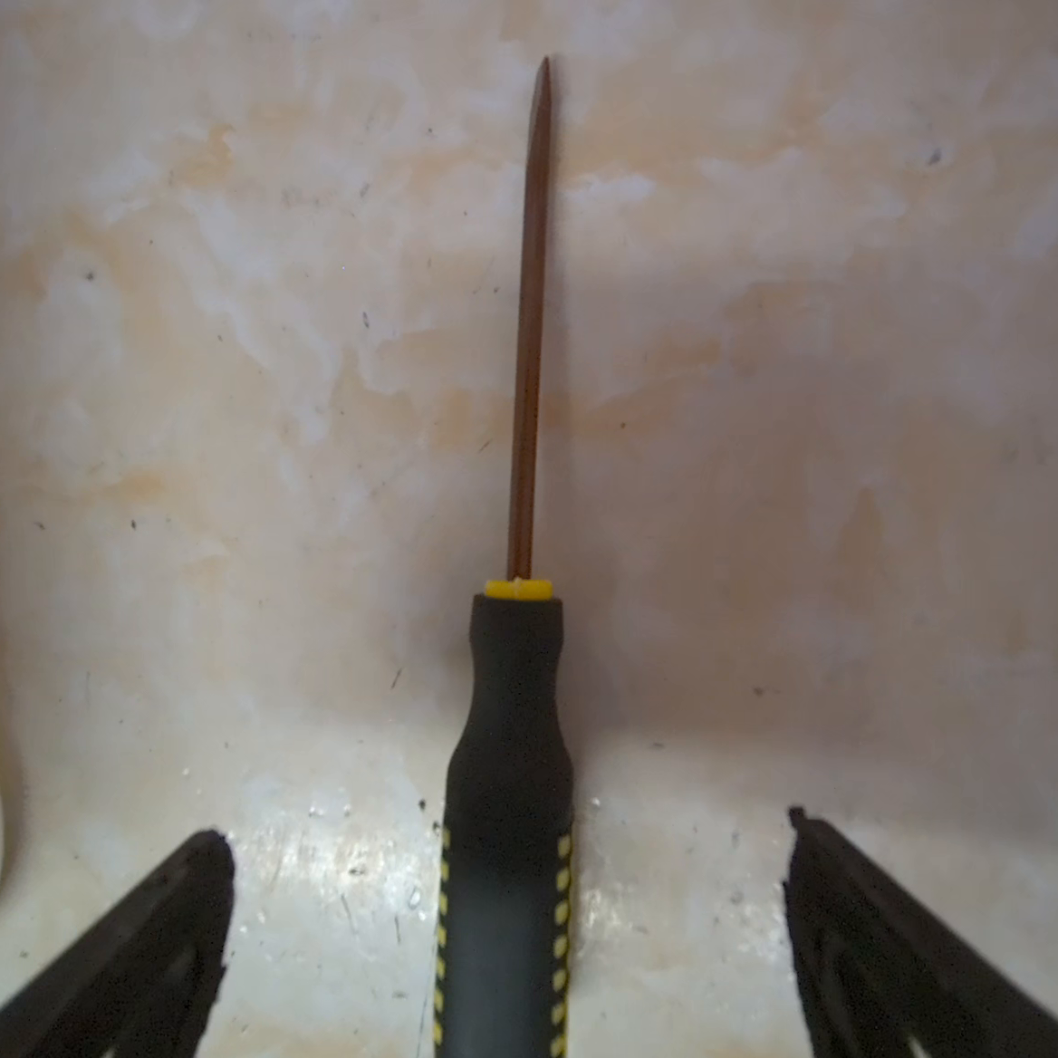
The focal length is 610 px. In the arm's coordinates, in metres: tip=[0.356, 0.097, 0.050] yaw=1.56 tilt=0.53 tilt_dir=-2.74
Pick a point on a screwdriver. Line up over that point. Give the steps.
Screwdriver: at (507, 753)
Going straight down, the gripper lands at: (504, 857)
Gap right in the image ≈ -0.001 m
Gap up in the image ≈ 0.014 m
Image right, in the arm's axes = (cos(yaw), sin(yaw)) = (cos(1.56), sin(1.56)) = (0.011, 1.000)
Image up, in the arm's axes = (-sin(yaw), cos(yaw)) = (-1.000, 0.011)
Move = gap right · image right + gap up · image up = -0.001 · (0.011, 1.000) + 0.014 · (-1.000, 0.011) = (-0.014, -0.001) m
Target = tip + move = (0.356, 0.097) + (-0.014, -0.001) = (0.342, 0.096) m
Distance to move = √((-0.014)² + (-0.001)²) = 0.014 m
Already lined up (within 0.02 m)? 0.014 < 0.02, so yes
